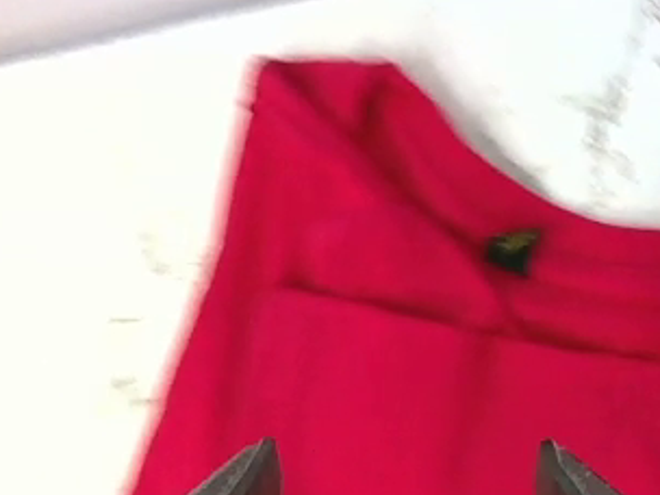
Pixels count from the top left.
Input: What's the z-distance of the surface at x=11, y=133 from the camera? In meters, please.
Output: I'd estimate 0.392 meters.
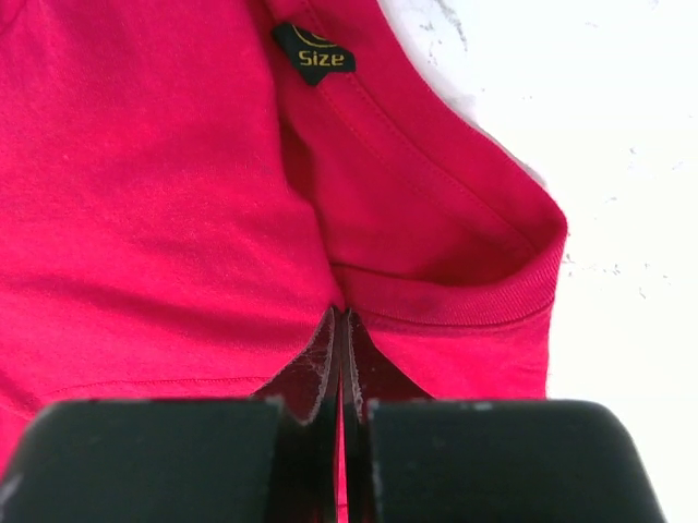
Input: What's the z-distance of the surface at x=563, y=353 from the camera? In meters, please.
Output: I'd estimate 0.151 meters.
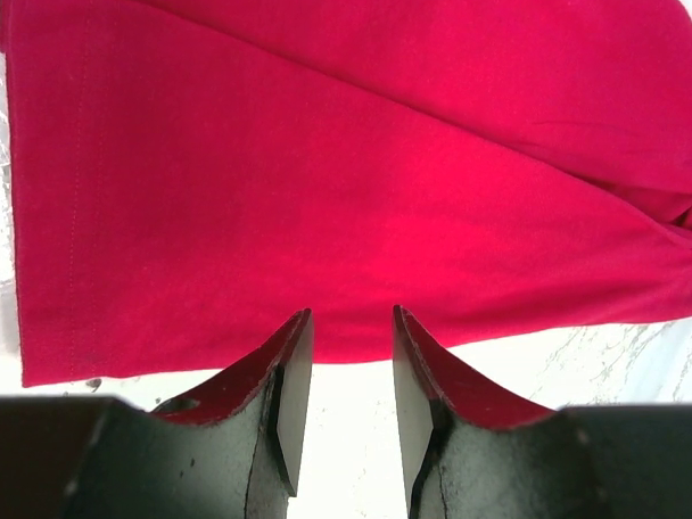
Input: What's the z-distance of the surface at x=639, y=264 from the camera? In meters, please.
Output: I'd estimate 0.314 meters.
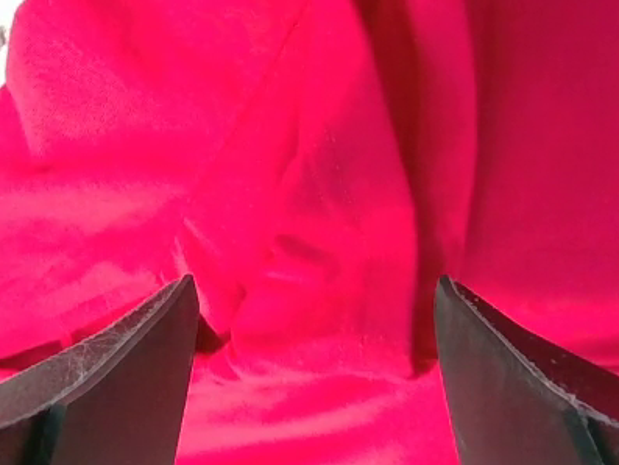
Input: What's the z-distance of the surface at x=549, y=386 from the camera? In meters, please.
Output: I'd estimate 0.083 meters.
